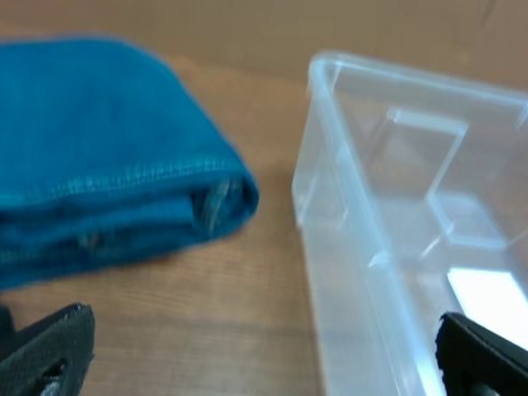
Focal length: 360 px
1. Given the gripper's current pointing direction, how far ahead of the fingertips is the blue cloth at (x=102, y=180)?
15.2 cm.
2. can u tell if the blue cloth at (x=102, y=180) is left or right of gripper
Left.
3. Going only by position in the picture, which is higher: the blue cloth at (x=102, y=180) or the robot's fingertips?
The blue cloth at (x=102, y=180).
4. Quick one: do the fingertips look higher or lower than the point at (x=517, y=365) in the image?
Higher.
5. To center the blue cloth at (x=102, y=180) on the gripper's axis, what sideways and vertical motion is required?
10.9 cm left and 2.3 cm down.
